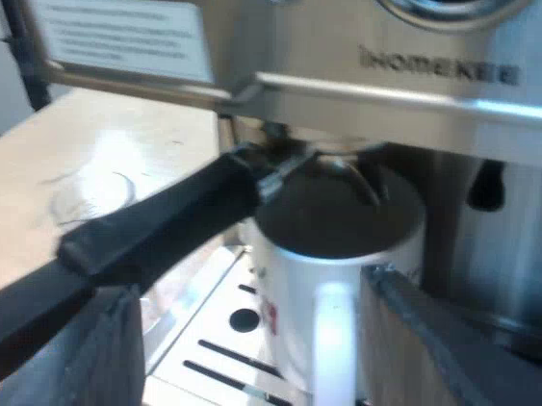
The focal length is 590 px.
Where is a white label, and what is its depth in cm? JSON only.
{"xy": [153, 38], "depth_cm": 19.0}
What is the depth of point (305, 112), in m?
0.177
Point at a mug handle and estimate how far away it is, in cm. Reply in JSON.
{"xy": [335, 310], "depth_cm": 23.5}
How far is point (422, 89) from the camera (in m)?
0.156
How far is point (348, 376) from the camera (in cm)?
22.5
